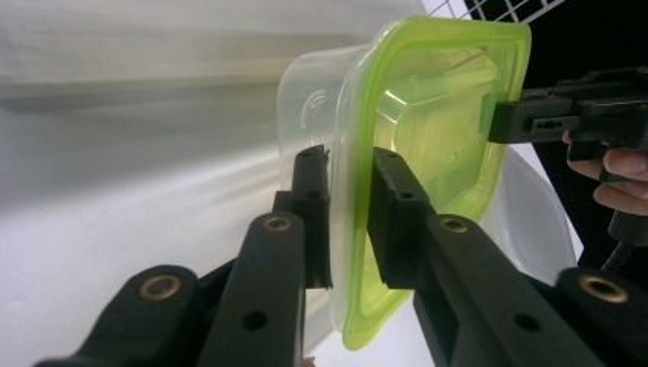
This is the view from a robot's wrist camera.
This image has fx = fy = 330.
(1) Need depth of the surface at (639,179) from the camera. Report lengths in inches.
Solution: 7
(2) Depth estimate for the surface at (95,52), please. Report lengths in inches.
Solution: 6
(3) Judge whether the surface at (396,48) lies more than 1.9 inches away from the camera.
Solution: Yes
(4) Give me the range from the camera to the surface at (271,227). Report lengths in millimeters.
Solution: 76
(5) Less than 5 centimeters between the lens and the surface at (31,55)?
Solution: No
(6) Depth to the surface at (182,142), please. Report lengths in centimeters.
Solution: 17
